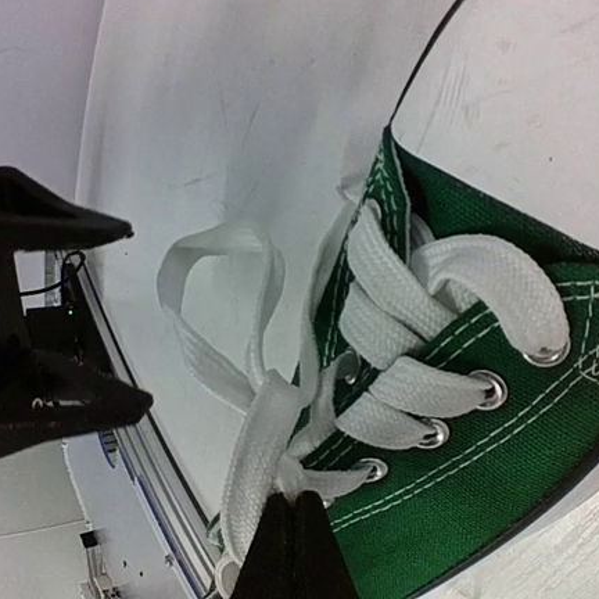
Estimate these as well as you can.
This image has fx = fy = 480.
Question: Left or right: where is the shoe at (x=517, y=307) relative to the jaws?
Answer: right

